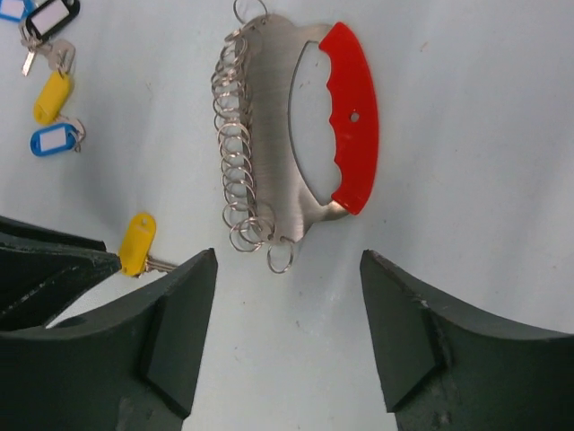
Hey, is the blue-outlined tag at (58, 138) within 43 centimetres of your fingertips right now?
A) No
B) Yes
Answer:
B
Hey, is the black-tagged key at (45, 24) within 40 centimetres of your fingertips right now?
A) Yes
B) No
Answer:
A
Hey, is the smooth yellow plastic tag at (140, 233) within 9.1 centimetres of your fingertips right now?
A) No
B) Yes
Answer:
A
